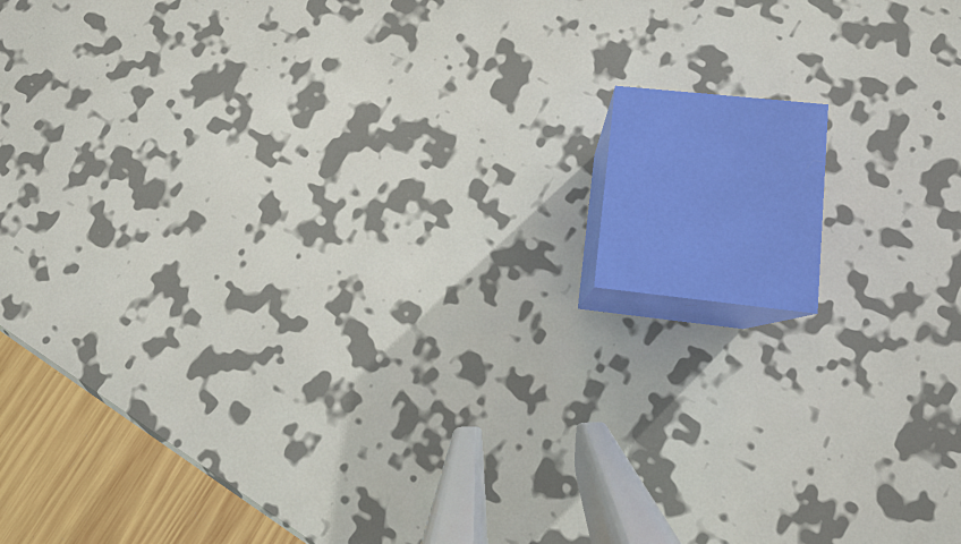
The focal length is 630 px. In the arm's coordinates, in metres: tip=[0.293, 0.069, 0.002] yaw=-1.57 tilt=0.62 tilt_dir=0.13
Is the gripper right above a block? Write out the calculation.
Block: at (706, 209)
Where the gripper would land, going straight down: (528, 430)
Error right in the picture ≈ 0.033 m
Error up in the picture ≈ 0.041 m
Picture right, in the arm's axes = (cos(yaw), sin(yaw)) = (cos(-1.57), sin(-1.57)) = (0.001, -1.000)
Picture up, in the arm's axes = (-sin(yaw), cos(yaw)) = (1.000, 0.001)
Move = error right × picture right + error up × picture up = 0.033 × (0.001, -1.000) + 0.041 × (1.000, 0.001) = (0.041, -0.033) m
New position = tip + move = (0.293, 0.069) + (0.041, -0.033) = (0.334, 0.036) m
Length of the move = √(0.041² + (-0.033)²) = 0.053 m
Lined up (within 0.02 m)? 0.053 ≥ 0.02, so no
